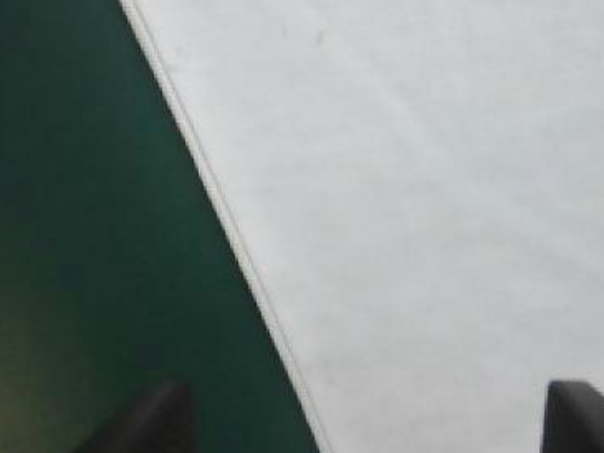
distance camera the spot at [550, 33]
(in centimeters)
About 26.8 cm from the camera.

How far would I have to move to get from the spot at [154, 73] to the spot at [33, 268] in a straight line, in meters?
approx 0.073 m

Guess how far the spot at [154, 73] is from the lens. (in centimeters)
26.7 cm or so.

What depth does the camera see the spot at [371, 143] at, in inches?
About 10.5 in from the camera.

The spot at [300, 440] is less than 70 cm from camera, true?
yes

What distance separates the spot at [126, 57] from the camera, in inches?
Roughly 10.5 in from the viewpoint.

